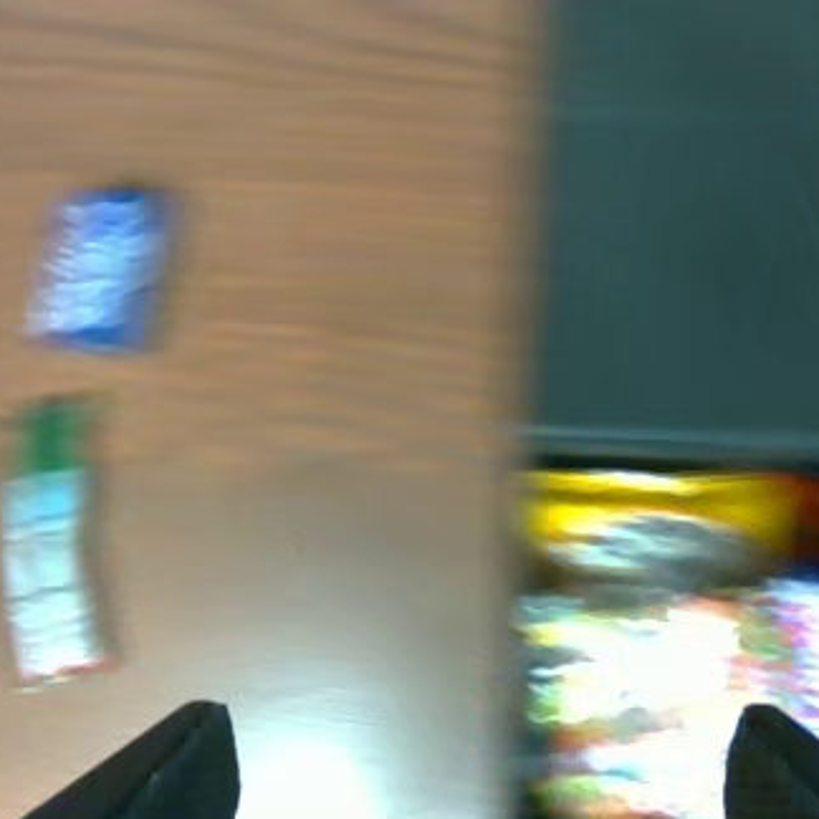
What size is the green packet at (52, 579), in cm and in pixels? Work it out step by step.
True size ≈ 14.3 cm
Edges: (39, 401), (60, 681)
Size in pixels = √((60 − 39)² + (681 − 401)²) = 281 px
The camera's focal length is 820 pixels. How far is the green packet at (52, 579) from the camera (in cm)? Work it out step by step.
Distance from the camera = focal length × true size ÷ size in pixels = 820 × 14.3 ÷ 281 = 41.7 cm
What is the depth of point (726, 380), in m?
0.322
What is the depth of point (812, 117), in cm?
39.1
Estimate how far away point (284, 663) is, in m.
0.400
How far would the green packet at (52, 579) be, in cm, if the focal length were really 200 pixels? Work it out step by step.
Distance from the camera = focal length × true size ÷ size in pixels = 200 × 14.3 ÷ 281 = 10.2 cm
